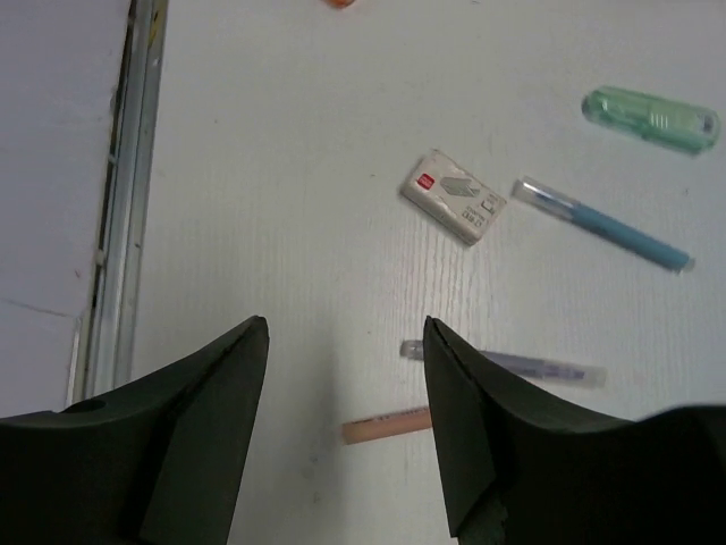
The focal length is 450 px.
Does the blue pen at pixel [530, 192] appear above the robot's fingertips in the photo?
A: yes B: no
A
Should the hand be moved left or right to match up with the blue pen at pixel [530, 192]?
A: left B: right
B
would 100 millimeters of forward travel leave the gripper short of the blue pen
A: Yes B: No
A
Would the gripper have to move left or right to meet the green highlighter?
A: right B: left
A
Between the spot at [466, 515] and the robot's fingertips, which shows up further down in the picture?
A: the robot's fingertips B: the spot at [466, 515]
B
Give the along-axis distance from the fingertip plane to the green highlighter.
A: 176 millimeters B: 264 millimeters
A
